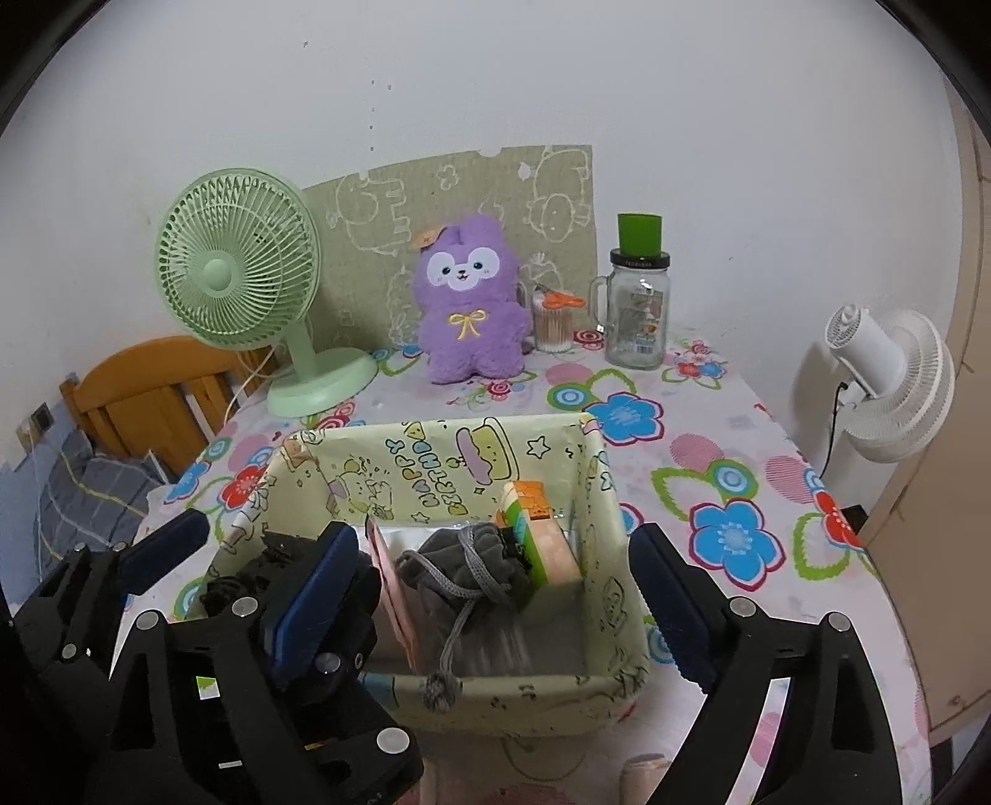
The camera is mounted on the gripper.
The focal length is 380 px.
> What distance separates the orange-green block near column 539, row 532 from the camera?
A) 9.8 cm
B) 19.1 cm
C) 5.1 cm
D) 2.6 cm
B) 19.1 cm
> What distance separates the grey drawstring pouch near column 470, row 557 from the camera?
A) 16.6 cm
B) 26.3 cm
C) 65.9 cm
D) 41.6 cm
A) 16.6 cm
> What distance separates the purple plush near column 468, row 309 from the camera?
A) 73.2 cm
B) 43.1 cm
B) 43.1 cm
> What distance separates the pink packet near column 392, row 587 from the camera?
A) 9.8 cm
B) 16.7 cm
B) 16.7 cm
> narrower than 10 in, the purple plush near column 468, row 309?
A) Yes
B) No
A) Yes
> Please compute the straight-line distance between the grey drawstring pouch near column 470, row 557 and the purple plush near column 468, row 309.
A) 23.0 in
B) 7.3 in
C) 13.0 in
C) 13.0 in
